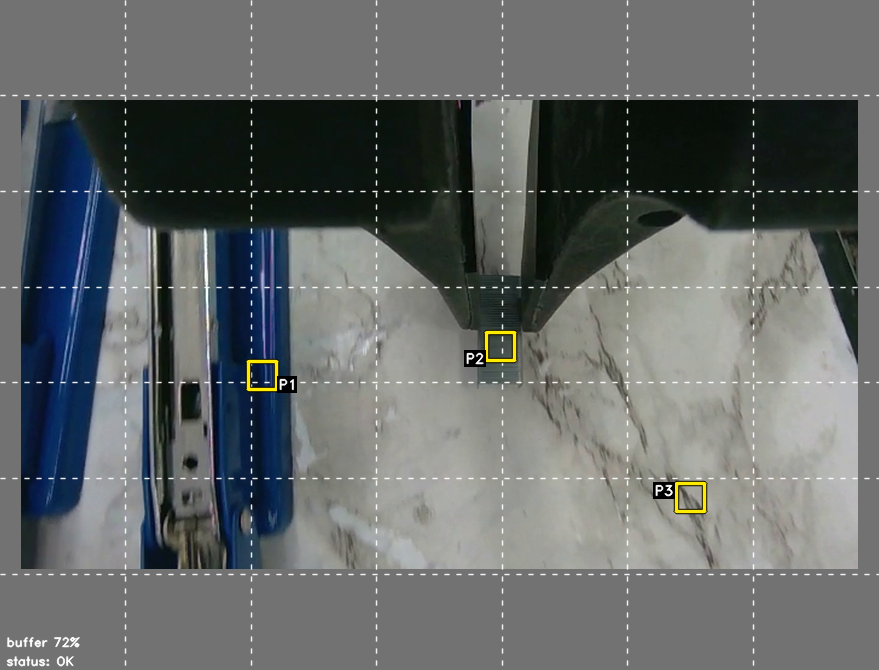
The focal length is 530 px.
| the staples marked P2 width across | 13 millimetres |
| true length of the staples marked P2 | 33 millimetres |
